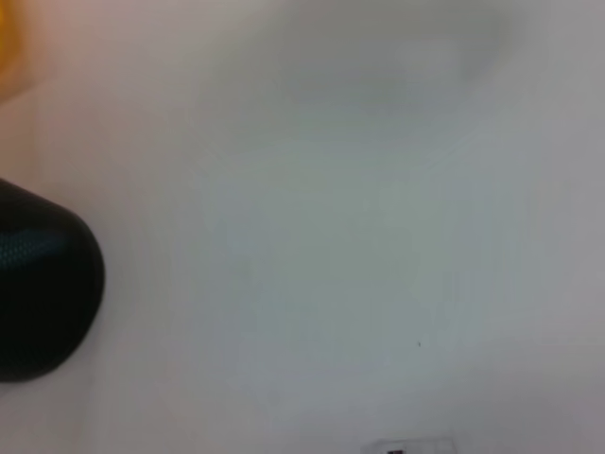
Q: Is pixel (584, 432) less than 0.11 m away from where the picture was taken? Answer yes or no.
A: no
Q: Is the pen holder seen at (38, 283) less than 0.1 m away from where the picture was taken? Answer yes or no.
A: no
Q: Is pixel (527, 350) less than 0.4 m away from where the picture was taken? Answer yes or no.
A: yes
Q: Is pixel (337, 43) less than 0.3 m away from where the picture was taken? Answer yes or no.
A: yes
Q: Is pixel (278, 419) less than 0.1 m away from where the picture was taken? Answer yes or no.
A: no
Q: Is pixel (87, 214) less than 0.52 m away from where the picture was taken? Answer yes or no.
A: yes
